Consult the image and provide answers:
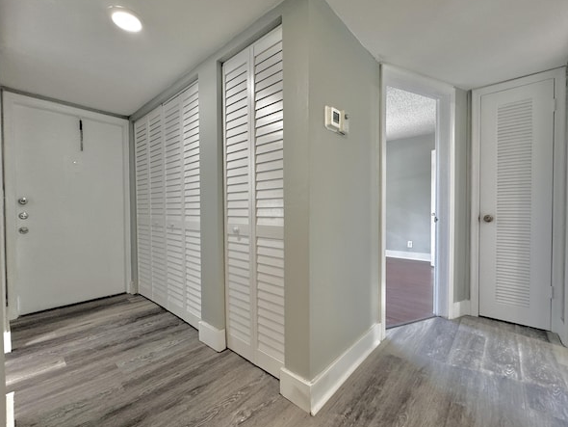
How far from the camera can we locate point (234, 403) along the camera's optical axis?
132 cm

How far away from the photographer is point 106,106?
8.85ft

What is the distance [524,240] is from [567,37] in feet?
4.63

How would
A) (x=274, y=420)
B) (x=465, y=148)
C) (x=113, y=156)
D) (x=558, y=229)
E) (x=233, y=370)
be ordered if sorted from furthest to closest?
(x=113, y=156)
(x=465, y=148)
(x=558, y=229)
(x=233, y=370)
(x=274, y=420)

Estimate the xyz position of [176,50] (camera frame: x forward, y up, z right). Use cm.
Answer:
(177, 109, -72)

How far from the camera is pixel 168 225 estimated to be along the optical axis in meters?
2.44

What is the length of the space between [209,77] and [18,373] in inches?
87.2

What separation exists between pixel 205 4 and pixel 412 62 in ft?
4.73

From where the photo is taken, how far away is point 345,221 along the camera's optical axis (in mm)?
1553

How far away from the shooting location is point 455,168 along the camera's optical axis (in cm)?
230

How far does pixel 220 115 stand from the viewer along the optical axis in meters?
1.80

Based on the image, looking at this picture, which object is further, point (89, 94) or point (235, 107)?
point (89, 94)

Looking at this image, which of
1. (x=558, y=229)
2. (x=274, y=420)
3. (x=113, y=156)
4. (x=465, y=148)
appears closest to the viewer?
(x=274, y=420)

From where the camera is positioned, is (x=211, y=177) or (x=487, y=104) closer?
(x=211, y=177)

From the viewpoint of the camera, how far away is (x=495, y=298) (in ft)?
7.46

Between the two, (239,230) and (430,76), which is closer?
(239,230)

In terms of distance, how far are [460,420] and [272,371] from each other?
0.93 metres

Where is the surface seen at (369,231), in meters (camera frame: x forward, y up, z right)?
(1.83, -0.13, 0.59)

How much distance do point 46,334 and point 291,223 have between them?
7.29ft

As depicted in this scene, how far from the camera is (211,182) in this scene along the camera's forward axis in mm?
1850

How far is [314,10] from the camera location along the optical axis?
1.27 m

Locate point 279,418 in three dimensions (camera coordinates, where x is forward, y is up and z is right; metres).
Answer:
(1.22, -0.96, -0.02)

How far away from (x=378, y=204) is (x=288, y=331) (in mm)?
1130
